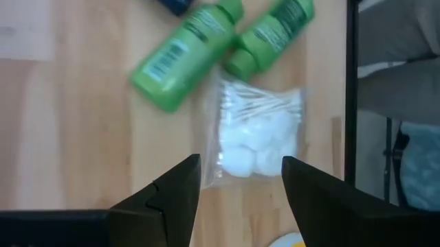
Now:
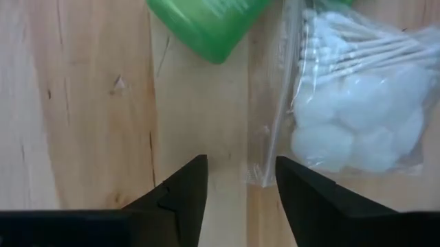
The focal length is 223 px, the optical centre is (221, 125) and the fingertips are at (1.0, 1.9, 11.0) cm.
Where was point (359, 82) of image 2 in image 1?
[256, 122]
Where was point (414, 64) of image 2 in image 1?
[285, 110]
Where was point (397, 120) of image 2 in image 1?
[278, 143]
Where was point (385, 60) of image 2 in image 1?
[269, 108]
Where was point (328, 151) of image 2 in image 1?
[241, 164]
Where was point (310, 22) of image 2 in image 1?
[225, 87]
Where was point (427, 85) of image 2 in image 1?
[295, 122]
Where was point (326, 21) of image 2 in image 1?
[233, 87]
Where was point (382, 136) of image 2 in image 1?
[271, 153]
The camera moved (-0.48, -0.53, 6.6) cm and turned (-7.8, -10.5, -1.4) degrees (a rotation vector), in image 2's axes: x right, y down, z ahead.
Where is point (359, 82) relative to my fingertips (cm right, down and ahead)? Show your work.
Match in image 1: (256, 122)
Lens distortion: small
Corrected for the turn = (256, 122) rotated by (7.8, 10.5, 1.4) degrees = (301, 92)
Disparity in x = 301 - 359 = -58 px
Pixels from centre = 301 - 221 = 80 px
Depth = (focal length * move right - pixels from centre * move ahead) / disparity = (223 * (-0.48) - 80 * 6.6) / (-58) = (-107.04 - 528) / (-58) = -635.04 / (-58) = 10.9 cm
Right of the camera = (x - centre x) * depth / focal length = (359 - 221) * 10.9 / 223 = 6.7 cm
Down from the camera = (y - centre y) * depth / focal length = (82 - 125) * 10.9 / 223 = -2.1 cm
From the fingertips = (right, down, depth) - fingertips = (6.7, -2.1, 10.9) - (1.0, 1.9, 11.0) = (5.7, -4.0, -0.1) cm
Between the fingers? no
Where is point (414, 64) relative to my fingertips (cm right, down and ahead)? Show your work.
Match in image 1: (285, 110)
Lens distortion: small
Corrected for the turn = (285, 110) rotated by (7.8, 10.5, 1.4) degrees = (335, 79)
Disparity in x = 335 - 414 = -79 px
Pixels from centre = 335 - 221 = 114 px
Depth = (focal length * move right - pixels from centre * move ahead) / disparity = (223 * (-0.48) - 114 * 6.6) / (-79) = (-107.04 - 752.4) / (-79) = -859.44 / (-79) = 10.9 cm
Right of the camera: about 9.6 cm
Down from the camera: about -3.1 cm
From the fingertips = (right, down, depth) - fingertips = (9.6, -3.1, 10.9) - (1.0, 1.9, 11.0) = (8.6, -5.0, -0.1) cm
Between the fingers? no
